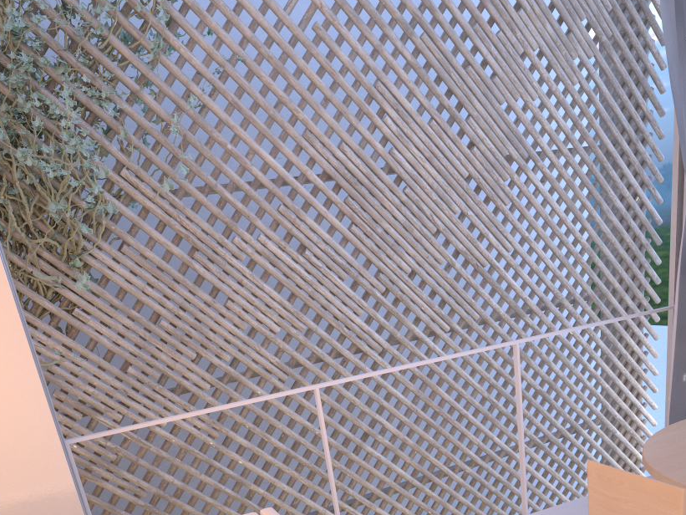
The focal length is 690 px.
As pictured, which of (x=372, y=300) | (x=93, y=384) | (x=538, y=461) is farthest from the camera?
(x=372, y=300)

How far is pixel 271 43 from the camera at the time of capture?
343cm

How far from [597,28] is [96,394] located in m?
3.13

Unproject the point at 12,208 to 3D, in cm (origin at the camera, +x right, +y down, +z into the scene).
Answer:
(-120, -15, 282)

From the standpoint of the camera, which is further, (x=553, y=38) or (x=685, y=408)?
(x=553, y=38)

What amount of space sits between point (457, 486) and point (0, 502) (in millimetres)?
2941

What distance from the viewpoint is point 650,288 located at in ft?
14.6

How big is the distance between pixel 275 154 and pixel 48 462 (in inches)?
88.1

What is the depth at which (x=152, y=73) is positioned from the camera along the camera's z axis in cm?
311

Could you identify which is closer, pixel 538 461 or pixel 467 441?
pixel 538 461

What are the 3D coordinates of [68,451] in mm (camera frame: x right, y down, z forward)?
(-580, 381, 1425)

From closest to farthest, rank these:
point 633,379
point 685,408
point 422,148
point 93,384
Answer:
point 685,408 < point 93,384 < point 422,148 < point 633,379

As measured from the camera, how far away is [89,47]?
3.01 meters

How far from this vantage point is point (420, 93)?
369 cm

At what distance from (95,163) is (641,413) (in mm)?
3524

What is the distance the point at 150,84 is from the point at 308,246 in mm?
855

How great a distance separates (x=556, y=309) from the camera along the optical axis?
4071 millimetres

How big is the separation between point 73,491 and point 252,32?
7.97ft

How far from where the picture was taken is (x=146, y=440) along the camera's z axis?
3004mm

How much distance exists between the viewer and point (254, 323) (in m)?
3.22

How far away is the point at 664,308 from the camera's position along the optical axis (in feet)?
6.68

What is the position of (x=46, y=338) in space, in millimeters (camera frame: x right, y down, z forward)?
(-1158, 300, 2813)

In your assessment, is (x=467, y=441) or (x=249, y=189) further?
(x=467, y=441)
